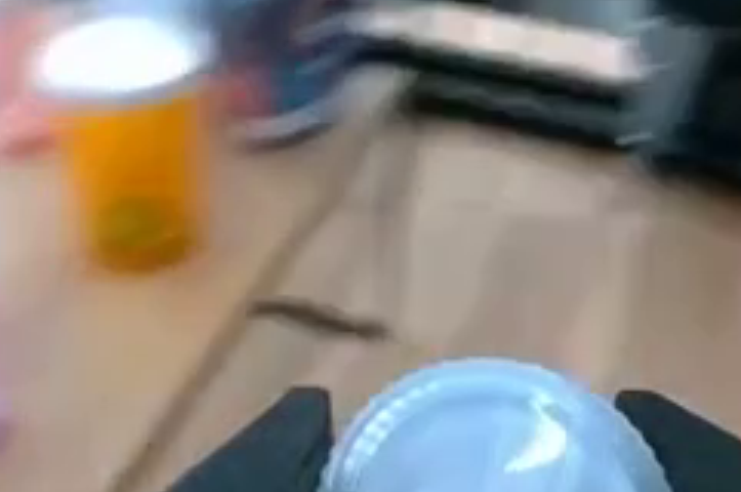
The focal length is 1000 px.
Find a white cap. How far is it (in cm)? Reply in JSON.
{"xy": [124, 59], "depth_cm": 28.6}
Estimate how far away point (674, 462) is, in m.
0.089
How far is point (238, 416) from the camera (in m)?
0.468
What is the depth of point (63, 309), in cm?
29.8
